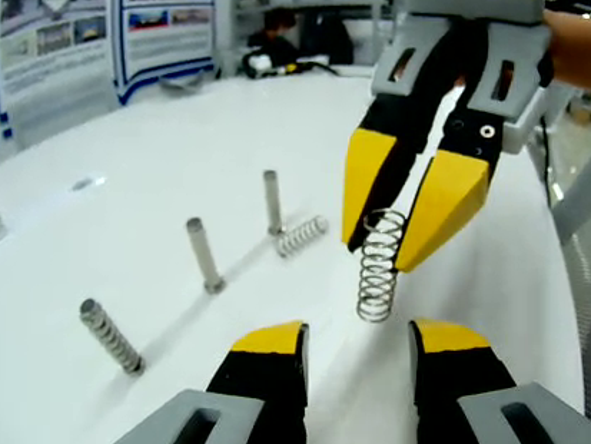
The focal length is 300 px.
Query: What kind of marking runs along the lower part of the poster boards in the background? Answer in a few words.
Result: Blue stripes
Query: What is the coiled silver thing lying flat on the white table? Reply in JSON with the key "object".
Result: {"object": "spring"}
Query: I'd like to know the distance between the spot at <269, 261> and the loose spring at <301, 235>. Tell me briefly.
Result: Around 0.035m.
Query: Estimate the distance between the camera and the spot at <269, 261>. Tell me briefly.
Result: Somewhere near 0.241m.
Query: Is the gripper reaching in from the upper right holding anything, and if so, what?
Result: Yes, it is holding a coiled metal spring between its yellow-tipped fingers.
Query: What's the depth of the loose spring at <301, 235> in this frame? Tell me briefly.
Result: About 0.255m from the camera.
